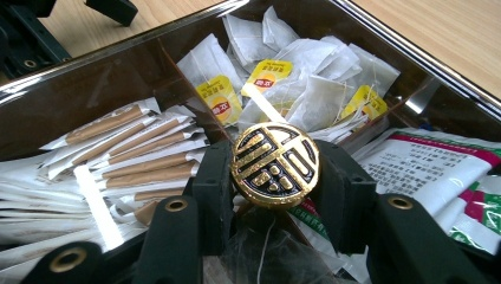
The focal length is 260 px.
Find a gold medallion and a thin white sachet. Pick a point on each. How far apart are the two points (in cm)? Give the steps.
Gold medallion: at (275, 162), depth ≈ 8.6 cm
Thin white sachet: at (124, 115), depth ≈ 15.5 cm
Offset in the image plane ≈ 8.7 cm
Depth offset = 15.5 − 8.6 = 6.9 cm
Distance = √(offset in the image plane² + depth offset²) = √(8.7² + 6.9²) = 11.1 cm
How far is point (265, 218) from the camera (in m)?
0.113
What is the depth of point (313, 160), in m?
0.085
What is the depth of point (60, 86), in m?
0.146
